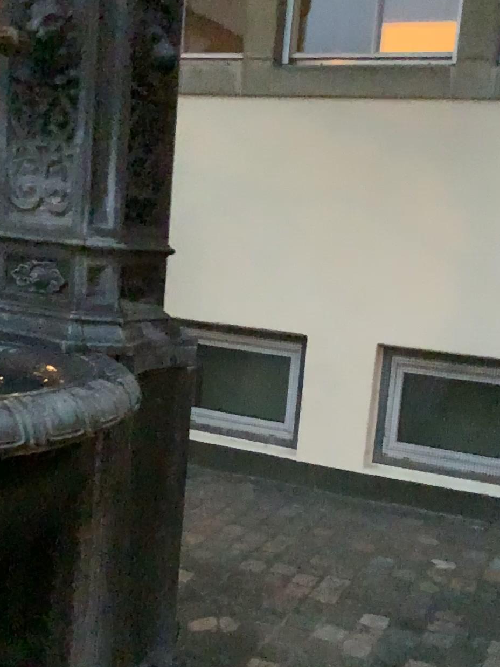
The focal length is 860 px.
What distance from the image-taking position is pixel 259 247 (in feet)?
12.8

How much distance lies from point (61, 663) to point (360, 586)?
1630mm

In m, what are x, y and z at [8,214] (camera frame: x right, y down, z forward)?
(-0.39, -0.19, 1.42)

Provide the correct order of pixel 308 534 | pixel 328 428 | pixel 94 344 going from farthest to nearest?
pixel 328 428 > pixel 308 534 > pixel 94 344

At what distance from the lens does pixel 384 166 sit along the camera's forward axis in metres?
3.67

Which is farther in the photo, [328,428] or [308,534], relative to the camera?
[328,428]

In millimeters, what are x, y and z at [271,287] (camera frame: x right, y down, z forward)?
(100, -208, 3899)

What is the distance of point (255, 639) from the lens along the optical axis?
97.3 inches

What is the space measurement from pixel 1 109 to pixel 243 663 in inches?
63.5

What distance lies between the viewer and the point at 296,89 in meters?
3.77

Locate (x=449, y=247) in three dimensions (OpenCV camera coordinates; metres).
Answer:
(0.83, -0.36, 3.57)

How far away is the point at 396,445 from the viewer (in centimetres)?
380

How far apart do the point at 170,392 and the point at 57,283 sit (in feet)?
0.93

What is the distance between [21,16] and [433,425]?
9.20 ft

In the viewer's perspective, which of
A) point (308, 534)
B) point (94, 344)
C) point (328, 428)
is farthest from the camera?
point (328, 428)

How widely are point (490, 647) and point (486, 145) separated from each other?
1.98m

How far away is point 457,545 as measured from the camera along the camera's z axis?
10.7 feet

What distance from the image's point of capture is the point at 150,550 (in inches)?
60.7

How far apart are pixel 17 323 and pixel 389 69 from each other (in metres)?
2.69

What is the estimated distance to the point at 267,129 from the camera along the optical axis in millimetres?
3861

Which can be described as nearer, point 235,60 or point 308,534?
point 308,534

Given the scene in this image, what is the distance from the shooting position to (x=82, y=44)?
133 cm

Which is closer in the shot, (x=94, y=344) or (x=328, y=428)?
(x=94, y=344)
